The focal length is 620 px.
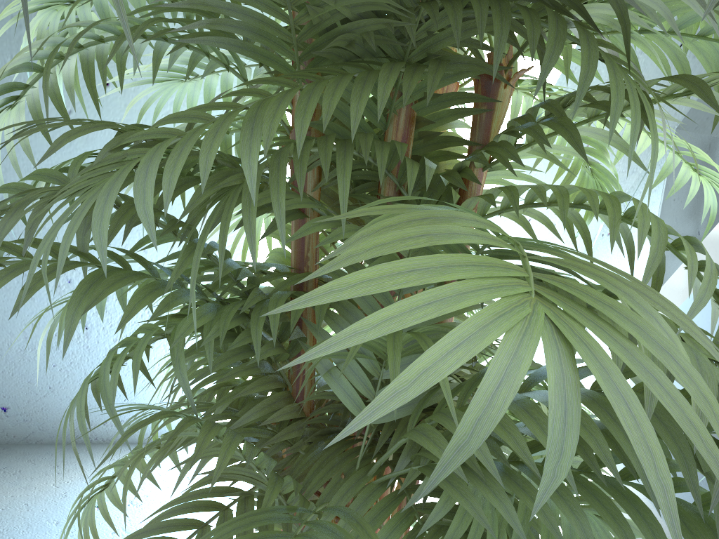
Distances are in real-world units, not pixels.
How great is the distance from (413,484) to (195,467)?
6.38ft

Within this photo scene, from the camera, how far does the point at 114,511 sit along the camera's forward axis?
1929 millimetres

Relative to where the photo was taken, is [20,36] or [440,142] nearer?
[440,142]

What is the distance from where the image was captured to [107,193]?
395 mm

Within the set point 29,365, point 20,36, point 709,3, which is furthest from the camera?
point 29,365

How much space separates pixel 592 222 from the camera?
79.1 inches

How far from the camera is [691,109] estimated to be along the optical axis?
173cm

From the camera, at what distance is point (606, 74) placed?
1.61 m

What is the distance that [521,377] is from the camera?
19 cm

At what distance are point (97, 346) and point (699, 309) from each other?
75.1 inches

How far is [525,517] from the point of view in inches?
19.4

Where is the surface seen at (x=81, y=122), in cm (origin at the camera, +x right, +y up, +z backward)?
(-21, 11, -47)

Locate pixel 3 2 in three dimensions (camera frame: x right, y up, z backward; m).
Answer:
(-0.70, 0.53, -1.23)

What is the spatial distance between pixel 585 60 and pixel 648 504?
1.71 metres

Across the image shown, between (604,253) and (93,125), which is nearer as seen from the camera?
(93,125)

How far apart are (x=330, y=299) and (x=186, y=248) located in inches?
13.1

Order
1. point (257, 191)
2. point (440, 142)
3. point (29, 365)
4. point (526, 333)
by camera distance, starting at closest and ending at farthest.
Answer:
point (526, 333) < point (257, 191) < point (440, 142) < point (29, 365)

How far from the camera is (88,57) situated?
634mm

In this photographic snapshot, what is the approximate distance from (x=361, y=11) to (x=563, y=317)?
1.16ft

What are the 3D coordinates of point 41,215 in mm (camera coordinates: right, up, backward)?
(-254, 43, -497)

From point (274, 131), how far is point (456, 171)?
0.62ft

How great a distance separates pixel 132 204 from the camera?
1.60 feet

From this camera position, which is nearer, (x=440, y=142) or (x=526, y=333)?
(x=526, y=333)
